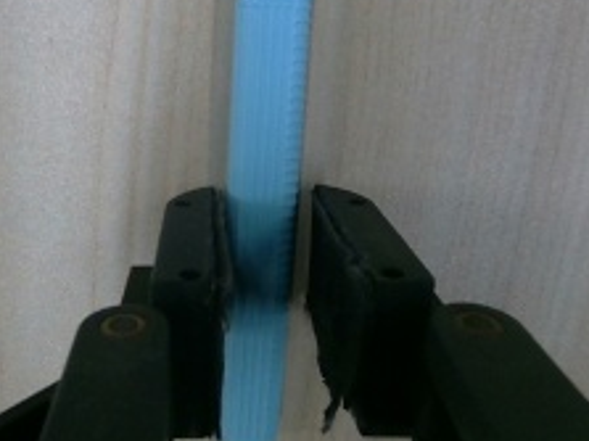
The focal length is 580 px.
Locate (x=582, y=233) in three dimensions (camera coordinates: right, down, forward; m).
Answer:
(0.056, 0.002, 0.120)

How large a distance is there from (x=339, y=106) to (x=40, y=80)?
2.15 inches

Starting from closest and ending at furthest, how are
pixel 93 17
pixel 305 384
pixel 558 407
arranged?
pixel 558 407
pixel 93 17
pixel 305 384

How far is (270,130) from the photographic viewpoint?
0.084m

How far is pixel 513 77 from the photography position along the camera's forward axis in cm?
10.9

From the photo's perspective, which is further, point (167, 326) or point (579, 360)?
point (579, 360)

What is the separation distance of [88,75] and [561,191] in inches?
3.62

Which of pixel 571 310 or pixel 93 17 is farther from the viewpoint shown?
pixel 571 310

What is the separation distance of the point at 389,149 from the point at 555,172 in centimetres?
3.3

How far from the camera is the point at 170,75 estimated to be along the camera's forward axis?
10.0 centimetres

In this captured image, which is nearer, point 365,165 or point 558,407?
point 558,407

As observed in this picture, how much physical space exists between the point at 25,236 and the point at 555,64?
10.4 cm

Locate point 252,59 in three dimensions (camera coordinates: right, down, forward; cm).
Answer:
(-0.6, -2.3, 8.1)

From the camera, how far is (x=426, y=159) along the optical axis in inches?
4.39

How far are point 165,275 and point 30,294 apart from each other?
5.5 centimetres

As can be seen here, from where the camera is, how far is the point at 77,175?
0.104m

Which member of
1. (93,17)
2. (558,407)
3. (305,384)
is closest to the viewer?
(558,407)

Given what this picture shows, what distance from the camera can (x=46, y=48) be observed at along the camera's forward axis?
96 millimetres

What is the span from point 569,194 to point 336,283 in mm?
62

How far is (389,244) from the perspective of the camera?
7.9cm

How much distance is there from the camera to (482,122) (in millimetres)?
111

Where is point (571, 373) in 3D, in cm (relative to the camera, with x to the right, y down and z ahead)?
(5.7, 3.2, 13.0)

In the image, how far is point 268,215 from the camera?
0.086m
